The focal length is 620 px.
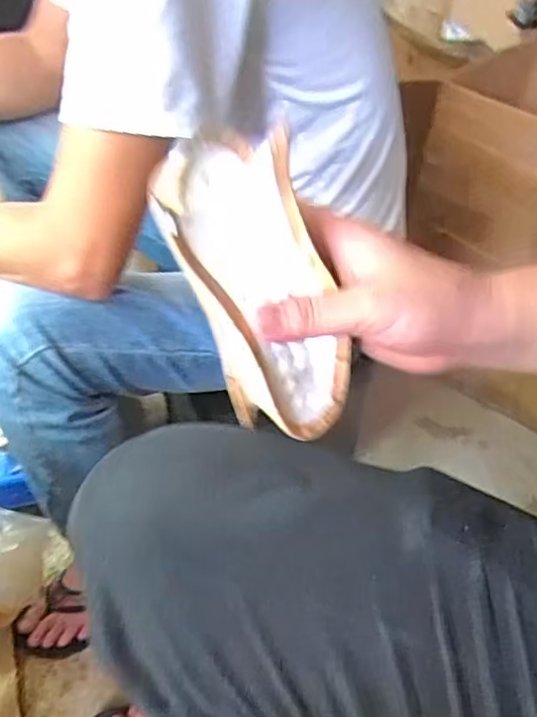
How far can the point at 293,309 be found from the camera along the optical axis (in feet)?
1.160

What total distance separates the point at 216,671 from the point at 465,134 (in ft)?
2.977

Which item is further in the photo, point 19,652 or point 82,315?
point 19,652

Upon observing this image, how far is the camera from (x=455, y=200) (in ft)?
3.499

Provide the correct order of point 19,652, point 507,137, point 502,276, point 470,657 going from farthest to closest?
1. point 507,137
2. point 19,652
3. point 502,276
4. point 470,657

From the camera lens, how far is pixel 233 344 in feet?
1.225

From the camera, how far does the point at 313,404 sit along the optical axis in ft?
1.331

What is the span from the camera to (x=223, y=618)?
341 mm

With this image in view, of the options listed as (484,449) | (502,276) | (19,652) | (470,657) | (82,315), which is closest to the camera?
(470,657)

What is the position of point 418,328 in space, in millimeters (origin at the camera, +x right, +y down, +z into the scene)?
(85, -15, 352)

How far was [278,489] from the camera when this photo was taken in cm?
36.8

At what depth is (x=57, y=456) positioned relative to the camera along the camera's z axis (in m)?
0.611

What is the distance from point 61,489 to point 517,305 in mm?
504

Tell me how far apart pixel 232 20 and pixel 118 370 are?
30.9 centimetres

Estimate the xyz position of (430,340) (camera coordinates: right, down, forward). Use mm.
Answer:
(94, -8, 359)

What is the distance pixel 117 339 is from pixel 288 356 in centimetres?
25.2

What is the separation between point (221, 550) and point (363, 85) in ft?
1.622

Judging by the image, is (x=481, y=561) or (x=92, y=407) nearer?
(x=481, y=561)

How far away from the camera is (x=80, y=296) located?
556 mm

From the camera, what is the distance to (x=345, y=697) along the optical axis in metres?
0.332

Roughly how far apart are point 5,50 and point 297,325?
0.603m

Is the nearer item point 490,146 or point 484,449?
point 490,146

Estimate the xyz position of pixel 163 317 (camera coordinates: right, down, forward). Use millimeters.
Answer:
(-100, -35, 612)
